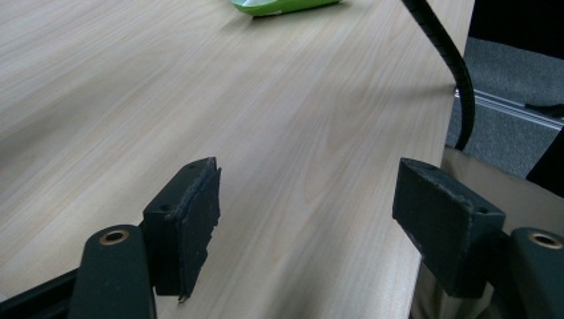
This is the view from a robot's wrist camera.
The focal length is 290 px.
Estimate how far from the lens point (x=283, y=53) is. About 10.2 inches.
For this image, is point (x=417, y=262) less than 3 inches away from the camera? Write 1 for yes and 0 for no. 0
Does point (x=474, y=277) or point (x=72, y=192) sit farther from the camera? Looks like point (x=72, y=192).
which one is more distant point (x=379, y=212) or point (x=311, y=285) Point (x=379, y=212).
Would you say point (x=245, y=190) lies more than 4 inches from where the camera is? Write 1 for yes and 0 for no. 1
Compute the norm of the vector from point (x=417, y=262) to point (x=311, y=285). I get 2.3 inches.
Could you work out the distance between point (x=72, y=192) and point (x=379, y=212)? 7.2 inches
